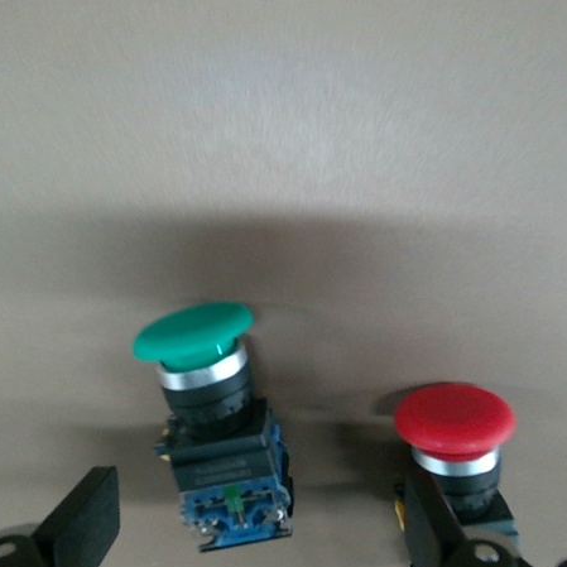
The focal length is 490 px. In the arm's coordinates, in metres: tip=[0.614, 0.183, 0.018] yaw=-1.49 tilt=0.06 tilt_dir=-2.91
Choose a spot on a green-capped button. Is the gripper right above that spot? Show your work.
Green-capped button: pixel (207, 379)
Spot straight below the gripper: (266, 482)
Error right in the picture ≈ -0.018 m
Error up in the picture ≈ 0.038 m
Picture right, in the arm's axes = (cos(yaw), sin(yaw)) = (cos(-1.49), sin(-1.49)) = (0.081, -0.997)
Picture up, in the arm's axes = (-sin(yaw), cos(yaw)) = (0.997, 0.081)
Move = error right * picture right + error up * picture up = -0.018 * (0.081, -0.997) + 0.038 * (0.997, 0.081) = (0.036, 0.021) m
New position = tip + move = (0.614, 0.183) + (0.036, 0.021) = (0.650, 0.204) m
Length of the move = sqrt(0.036^2 + 0.021^2) = 0.042 m
Lined up (within 0.02 m)? 0.042 >= 0.02, so no
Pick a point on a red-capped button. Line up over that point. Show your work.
Red-capped button: pixel (456, 421)
Spot straight below the gripper: (266, 482)
Error right in the picture ≈ 0.064 m
Error up in the picture ≈ 0.020 m
Picture right, in the arm's axes = (cos(yaw), sin(yaw)) = (cos(-1.49), sin(-1.49)) = (0.081, -0.997)
Picture up, in the arm's axes = (-sin(yaw), cos(yaw)) = (0.997, 0.081)
Move = error right * picture right + error up * picture up = 0.064 * (0.081, -0.997) + 0.020 * (0.997, 0.081) = (0.025, -0.062) m
New position = tip + move = (0.614, 0.183) + (0.025, -0.062) = (0.639, 0.121) m
Length of the move = sqrt(0.025^2 + (-0.062)^2) = 0.067 m
Lined up before the move (within 0.02 m)? 0.067 >= 0.02, so no
